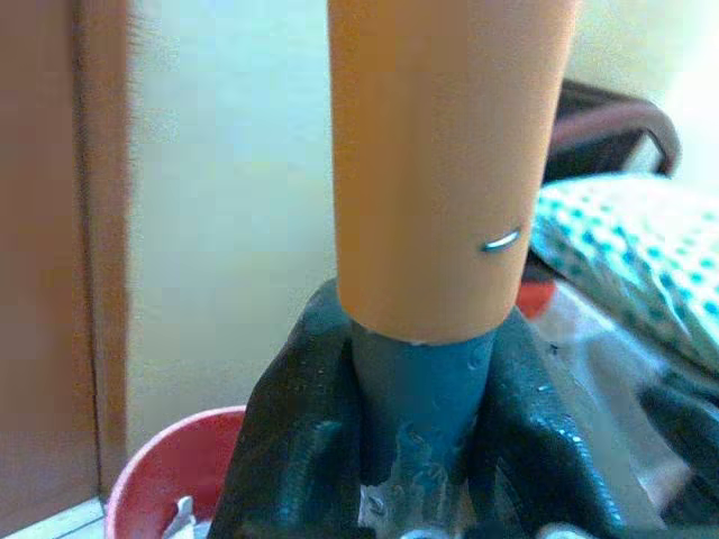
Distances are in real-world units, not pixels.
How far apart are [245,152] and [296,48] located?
124 mm

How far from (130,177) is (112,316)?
0.618ft

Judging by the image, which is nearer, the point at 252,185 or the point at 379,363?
the point at 379,363

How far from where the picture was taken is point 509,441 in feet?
0.202

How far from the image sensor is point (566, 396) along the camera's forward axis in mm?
61

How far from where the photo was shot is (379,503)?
76 mm

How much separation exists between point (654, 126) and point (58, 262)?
100.8 centimetres

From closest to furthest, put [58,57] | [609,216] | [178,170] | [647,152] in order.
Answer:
[58,57] < [178,170] < [609,216] < [647,152]

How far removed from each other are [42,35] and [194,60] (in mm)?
118

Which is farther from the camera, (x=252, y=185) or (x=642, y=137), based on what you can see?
(x=642, y=137)

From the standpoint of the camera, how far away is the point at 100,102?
0.402m

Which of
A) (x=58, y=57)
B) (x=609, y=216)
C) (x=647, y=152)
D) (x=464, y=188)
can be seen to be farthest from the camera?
(x=647, y=152)

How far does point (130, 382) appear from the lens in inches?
25.22

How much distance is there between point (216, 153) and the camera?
0.496m

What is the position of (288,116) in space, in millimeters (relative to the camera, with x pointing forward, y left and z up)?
(523, 88, 175)

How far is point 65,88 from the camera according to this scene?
1.255 feet

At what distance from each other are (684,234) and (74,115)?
71.7cm

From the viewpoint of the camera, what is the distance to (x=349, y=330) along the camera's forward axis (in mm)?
71

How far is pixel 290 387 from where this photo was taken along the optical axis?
0.064 meters

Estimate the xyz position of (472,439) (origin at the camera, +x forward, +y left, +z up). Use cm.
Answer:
(7.0, -1.7, -2.6)

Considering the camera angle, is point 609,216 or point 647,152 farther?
point 647,152

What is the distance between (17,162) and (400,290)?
1.550 ft

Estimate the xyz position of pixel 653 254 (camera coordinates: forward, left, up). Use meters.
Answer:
(0.567, -0.361, 0.018)
